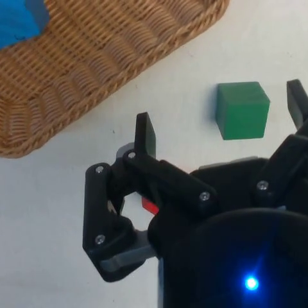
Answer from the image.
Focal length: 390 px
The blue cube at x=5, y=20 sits 336 mm from the camera.
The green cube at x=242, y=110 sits 428 mm from the camera.
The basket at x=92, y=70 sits 405 mm from the camera.
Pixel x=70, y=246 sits 615 mm from the camera.
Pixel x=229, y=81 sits 462 mm from the camera.
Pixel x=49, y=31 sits 399 mm from the camera.
